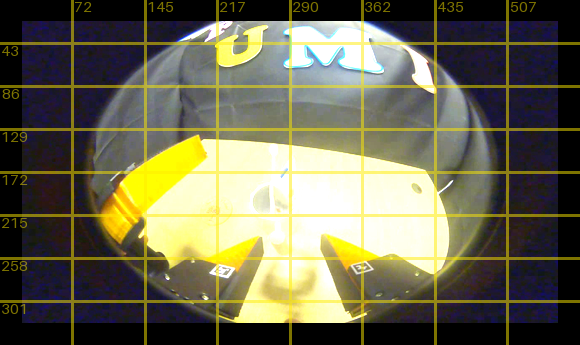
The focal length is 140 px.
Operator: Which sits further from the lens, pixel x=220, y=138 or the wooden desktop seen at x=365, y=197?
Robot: pixel x=220, y=138
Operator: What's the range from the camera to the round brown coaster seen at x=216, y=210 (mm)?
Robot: 287
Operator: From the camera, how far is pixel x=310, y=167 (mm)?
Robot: 424
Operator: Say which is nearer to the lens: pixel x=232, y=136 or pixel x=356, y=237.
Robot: pixel x=356, y=237
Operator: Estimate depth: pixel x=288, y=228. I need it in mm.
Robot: 222
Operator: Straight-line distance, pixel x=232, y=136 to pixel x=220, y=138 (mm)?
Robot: 100
